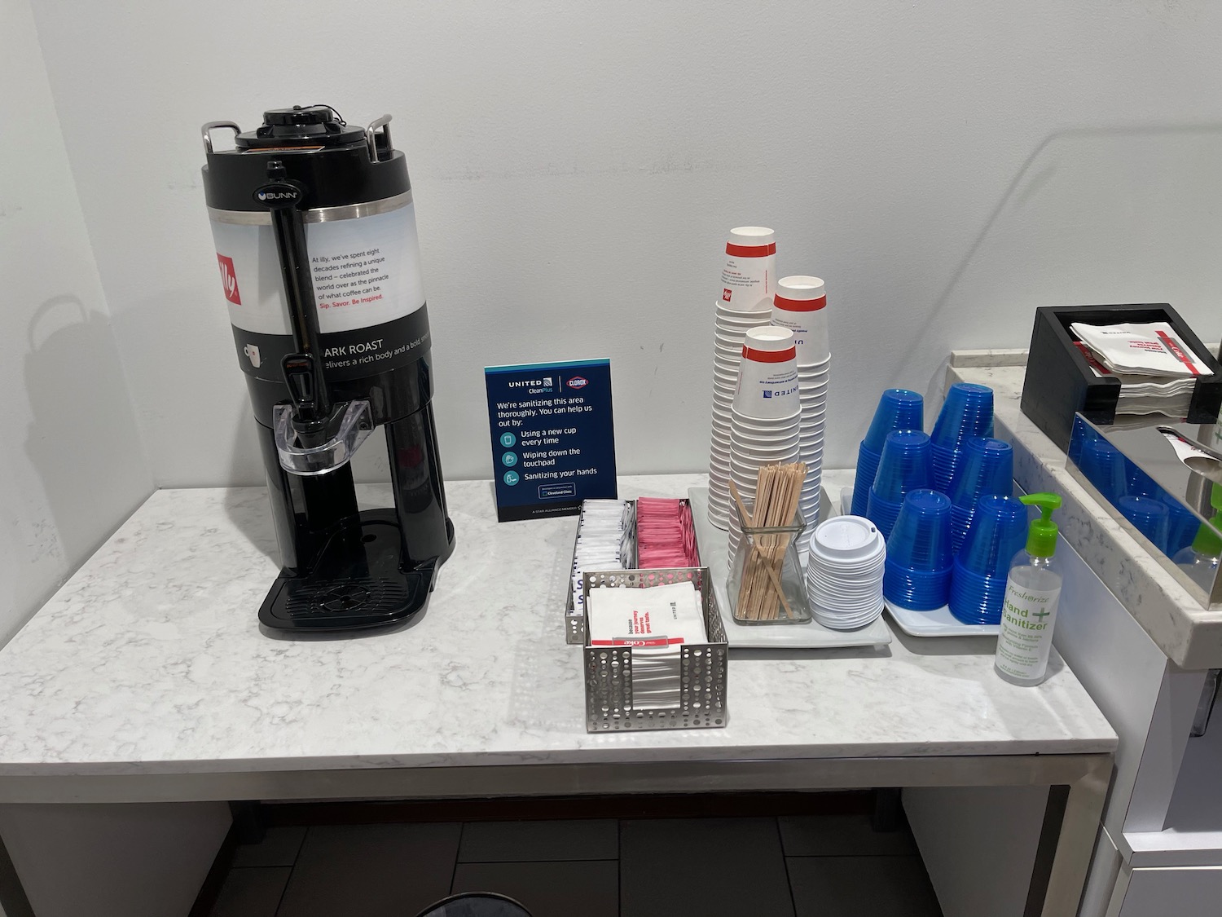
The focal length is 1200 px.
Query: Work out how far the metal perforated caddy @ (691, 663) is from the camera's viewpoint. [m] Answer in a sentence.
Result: The estimated depth of the metal perforated caddy @ (691, 663) from the camera is 1.17m.
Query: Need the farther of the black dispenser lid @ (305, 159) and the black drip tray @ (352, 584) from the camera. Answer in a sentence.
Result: As for the black dispenser lid @ (305, 159) and the black drip tray @ (352, 584), the farther away is the black drip tray.
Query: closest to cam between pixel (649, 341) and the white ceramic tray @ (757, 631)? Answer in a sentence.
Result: Comparing pixel (649, 341) and the white ceramic tray @ (757, 631), the smaller distance from the camera belongs to the white ceramic tray @ (757, 631).
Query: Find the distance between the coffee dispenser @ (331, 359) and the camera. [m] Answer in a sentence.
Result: The coffee dispenser @ (331, 359) appears at a camera distance of 1.25m.
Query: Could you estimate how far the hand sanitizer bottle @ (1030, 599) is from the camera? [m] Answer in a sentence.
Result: Seen from the camera, the hand sanitizer bottle @ (1030, 599) lies at a depth of 1.19m.
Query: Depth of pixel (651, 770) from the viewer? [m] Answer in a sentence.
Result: Seen from the camera, pixel (651, 770) lies at a depth of 1.19m.
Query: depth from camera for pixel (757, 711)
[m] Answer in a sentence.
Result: The distance from the camera to pixel (757, 711) is 1.21m.
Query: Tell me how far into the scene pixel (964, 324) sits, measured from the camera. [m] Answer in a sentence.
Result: Along the camera's viewing axis, pixel (964, 324) is 1.59m out.
